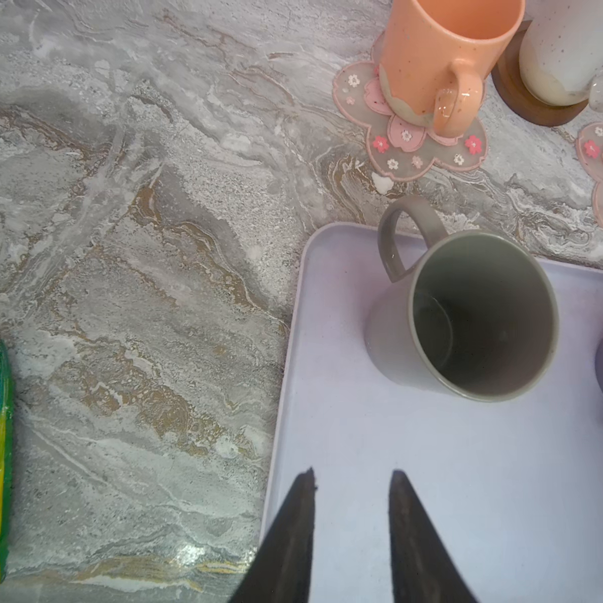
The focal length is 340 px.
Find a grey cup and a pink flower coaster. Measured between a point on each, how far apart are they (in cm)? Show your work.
Grey cup: at (462, 323), depth ≈ 26.2 cm
Pink flower coaster: at (404, 147), depth ≈ 31.1 cm
Difference across the image ≈ 15.2 cm
Depth difference = 31.1 − 26.2 = 4.9 cm
Distance = √(difference across the image² + depth difference²) = √(15.2² + 4.9²) = 16.0 cm
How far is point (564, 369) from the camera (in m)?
0.292
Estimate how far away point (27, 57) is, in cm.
27.4
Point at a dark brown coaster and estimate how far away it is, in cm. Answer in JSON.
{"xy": [542, 114], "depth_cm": 33.4}
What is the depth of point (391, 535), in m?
0.086
